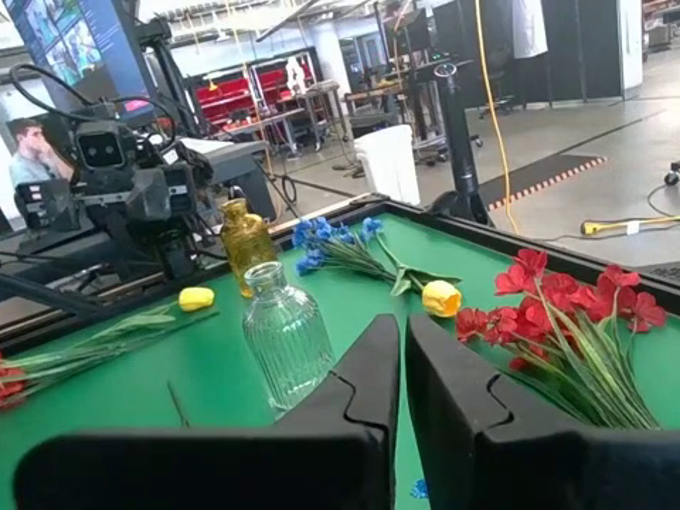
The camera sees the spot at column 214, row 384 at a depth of 443 mm.
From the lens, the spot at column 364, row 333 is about 90 mm away.
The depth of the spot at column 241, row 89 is 5452 mm.
